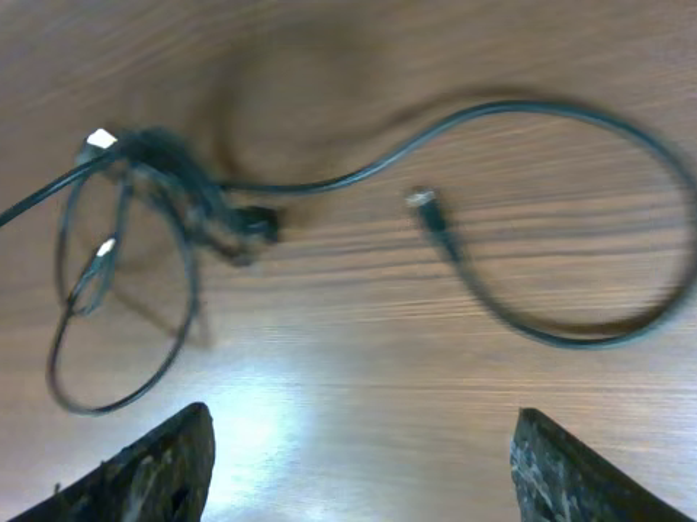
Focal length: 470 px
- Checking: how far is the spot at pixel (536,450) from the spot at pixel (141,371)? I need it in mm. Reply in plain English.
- Taking depth into account, the spot at pixel (536,450) and the spot at pixel (141,371) are 393 mm apart.
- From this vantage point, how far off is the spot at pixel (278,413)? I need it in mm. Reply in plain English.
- The spot at pixel (278,413) is at a depth of 345 mm.
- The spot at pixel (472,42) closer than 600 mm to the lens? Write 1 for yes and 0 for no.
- 1
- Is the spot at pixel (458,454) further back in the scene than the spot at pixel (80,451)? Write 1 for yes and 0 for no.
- 0
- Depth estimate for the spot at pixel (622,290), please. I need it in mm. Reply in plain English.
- The range from the camera to the spot at pixel (622,290) is 229 mm.
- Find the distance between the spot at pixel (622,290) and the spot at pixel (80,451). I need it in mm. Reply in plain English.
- From the spot at pixel (622,290) to the spot at pixel (80,451) it is 498 mm.
